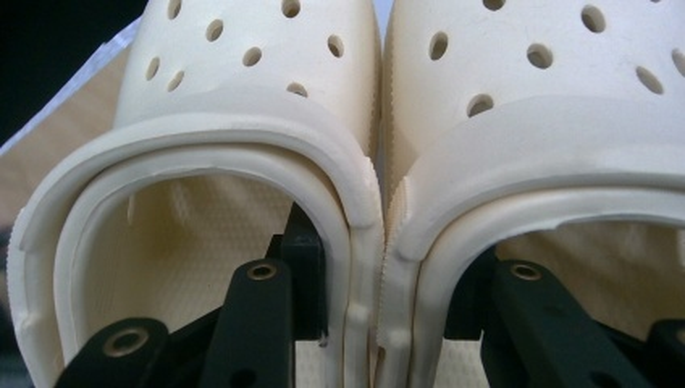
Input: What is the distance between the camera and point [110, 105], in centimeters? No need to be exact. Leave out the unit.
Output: 47
